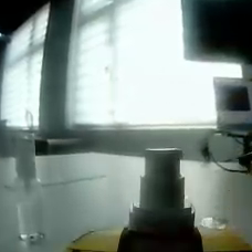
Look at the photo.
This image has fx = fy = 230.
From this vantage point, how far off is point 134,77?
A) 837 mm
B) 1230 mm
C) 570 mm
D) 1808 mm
D
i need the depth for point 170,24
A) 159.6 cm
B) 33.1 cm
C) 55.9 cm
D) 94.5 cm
A
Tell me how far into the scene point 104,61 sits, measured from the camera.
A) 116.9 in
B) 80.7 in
B
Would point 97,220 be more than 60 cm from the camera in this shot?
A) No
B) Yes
A
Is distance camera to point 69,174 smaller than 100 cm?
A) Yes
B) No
A
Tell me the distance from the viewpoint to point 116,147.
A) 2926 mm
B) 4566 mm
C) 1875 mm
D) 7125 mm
C
